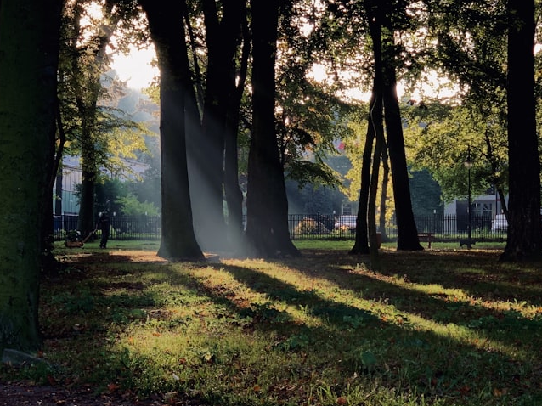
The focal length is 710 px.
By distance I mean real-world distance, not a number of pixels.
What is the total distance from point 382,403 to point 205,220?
61.5 ft

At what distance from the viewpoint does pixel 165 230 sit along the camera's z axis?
20.4 m

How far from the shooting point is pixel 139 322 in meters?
9.69

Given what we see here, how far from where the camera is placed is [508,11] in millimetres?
16181

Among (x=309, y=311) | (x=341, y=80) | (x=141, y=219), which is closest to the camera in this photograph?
(x=309, y=311)

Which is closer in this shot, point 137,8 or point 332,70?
point 137,8

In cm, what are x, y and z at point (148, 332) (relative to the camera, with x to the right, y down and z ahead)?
(-150, 158, 881)

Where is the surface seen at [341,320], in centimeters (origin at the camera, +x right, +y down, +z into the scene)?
(93, 155, 939)

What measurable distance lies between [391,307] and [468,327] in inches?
78.7

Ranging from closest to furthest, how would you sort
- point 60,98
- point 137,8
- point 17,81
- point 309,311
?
point 17,81, point 309,311, point 137,8, point 60,98

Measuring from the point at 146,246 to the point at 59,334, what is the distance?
85.9ft

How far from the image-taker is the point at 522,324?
907cm

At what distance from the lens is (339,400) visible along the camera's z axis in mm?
5784

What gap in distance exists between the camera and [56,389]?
21.4 ft

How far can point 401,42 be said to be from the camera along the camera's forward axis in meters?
16.5

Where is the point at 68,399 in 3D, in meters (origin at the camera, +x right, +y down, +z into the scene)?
(-1.72, 1.66, 6.17)

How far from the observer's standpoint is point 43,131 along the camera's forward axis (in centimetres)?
810

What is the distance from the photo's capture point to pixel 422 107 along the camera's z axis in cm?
1832

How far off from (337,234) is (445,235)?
8.54m

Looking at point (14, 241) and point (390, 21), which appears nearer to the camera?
point (14, 241)

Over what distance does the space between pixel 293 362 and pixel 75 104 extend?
26186 millimetres

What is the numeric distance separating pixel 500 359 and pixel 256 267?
10.6 m

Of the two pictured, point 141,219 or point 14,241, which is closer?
point 14,241
